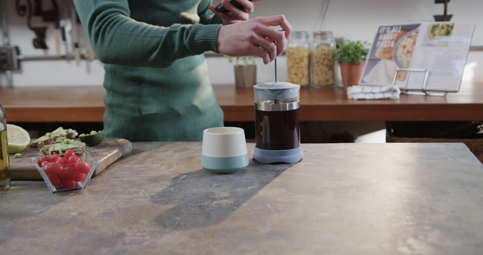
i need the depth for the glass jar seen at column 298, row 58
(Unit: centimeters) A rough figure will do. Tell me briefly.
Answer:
Somewhere near 250 centimetres.
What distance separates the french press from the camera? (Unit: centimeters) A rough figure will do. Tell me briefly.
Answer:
Maybe 156 centimetres.
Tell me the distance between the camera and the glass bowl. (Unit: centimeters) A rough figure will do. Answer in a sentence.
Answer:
It's about 146 centimetres away.
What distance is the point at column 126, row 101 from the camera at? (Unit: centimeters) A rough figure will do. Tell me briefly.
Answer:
Roughly 187 centimetres from the viewpoint.
